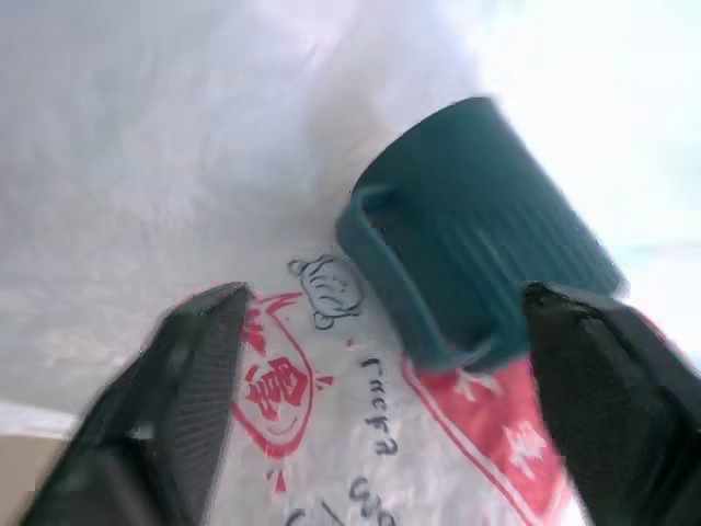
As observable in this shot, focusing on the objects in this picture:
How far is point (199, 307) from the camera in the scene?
0.080 m

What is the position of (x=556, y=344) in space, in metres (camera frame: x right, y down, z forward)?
(0.041, 0.016, 0.083)

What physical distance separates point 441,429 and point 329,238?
8.6cm

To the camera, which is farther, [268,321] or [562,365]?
[268,321]

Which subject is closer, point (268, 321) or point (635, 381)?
point (635, 381)

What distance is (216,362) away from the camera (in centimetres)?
7.9

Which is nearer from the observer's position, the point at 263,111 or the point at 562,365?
the point at 562,365

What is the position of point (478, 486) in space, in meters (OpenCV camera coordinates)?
(0.048, 0.081, 0.155)

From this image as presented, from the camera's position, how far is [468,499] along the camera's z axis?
0.152m

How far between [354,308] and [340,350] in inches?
0.69

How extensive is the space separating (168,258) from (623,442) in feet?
0.443

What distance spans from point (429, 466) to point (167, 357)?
0.119 m

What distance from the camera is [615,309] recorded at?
0.249 feet

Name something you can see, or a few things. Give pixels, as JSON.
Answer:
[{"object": "dark teal mug", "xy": [471, 235]}]

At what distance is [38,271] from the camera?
128 millimetres

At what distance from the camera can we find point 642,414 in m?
0.061

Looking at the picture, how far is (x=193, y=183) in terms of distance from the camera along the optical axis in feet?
0.534

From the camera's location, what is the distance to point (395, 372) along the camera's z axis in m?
0.165
